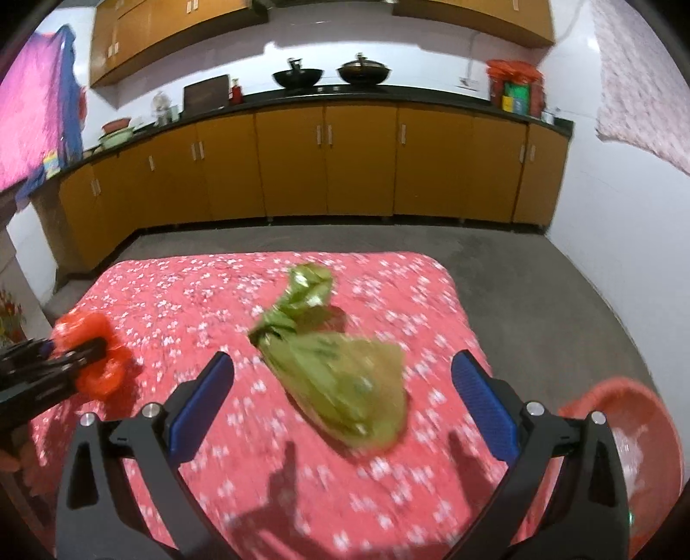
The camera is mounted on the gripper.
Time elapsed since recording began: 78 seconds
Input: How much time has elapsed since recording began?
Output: A total of 78 seconds has elapsed since recording began.
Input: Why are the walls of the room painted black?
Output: The walls are not black; they are white.
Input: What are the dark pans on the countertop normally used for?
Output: Cooking food
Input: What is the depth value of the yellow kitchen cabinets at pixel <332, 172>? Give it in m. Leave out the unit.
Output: 1.335
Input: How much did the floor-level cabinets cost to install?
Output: The photo cannot show that.
